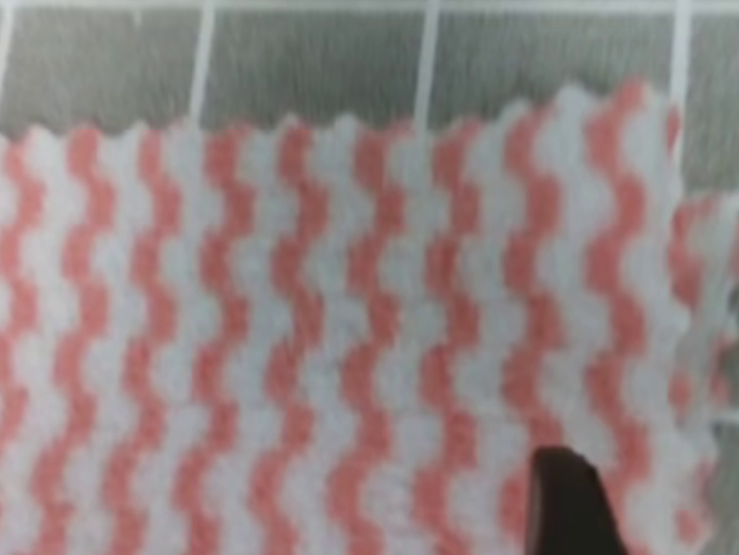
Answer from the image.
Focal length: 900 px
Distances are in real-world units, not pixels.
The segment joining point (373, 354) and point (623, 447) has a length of 4.8 cm.
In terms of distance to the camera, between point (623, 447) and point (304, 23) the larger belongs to point (304, 23).
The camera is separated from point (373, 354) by 17.2 cm.
